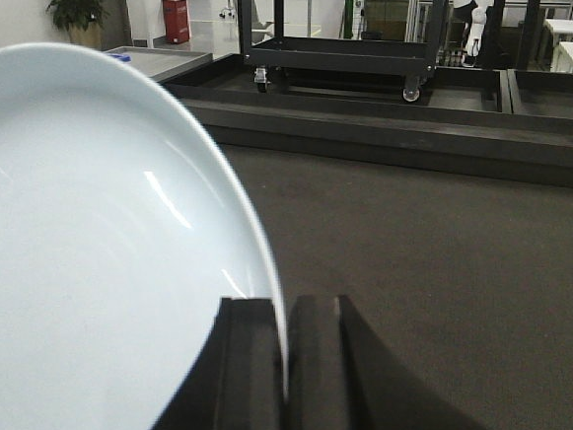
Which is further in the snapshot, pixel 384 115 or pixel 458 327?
pixel 384 115

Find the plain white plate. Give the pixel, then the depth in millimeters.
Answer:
(84,253), 168 millimeters

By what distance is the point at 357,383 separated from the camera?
8.3 cm

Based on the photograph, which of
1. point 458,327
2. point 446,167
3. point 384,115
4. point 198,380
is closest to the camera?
point 198,380

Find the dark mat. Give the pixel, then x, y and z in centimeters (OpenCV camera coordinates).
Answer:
(439, 272), at (21.1, 7.9, 68.2)

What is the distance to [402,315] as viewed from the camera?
1.993 feet

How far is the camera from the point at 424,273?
68.0 cm

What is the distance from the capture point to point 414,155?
98.5cm

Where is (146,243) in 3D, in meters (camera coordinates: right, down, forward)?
(-0.047, 0.009, 0.164)

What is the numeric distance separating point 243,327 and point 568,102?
166.0 cm

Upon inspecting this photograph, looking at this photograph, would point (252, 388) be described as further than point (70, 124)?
No

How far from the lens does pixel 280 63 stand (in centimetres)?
162.6

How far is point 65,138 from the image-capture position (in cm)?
17.1

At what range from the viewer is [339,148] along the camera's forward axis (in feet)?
3.374

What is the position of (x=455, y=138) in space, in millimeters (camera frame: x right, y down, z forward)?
(318, -145, 925)

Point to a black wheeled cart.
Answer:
(341,55)

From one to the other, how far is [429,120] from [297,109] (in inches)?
12.27

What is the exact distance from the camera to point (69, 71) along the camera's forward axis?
0.530ft

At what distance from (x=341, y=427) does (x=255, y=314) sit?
3.0 cm

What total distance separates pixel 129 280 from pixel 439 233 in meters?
0.672
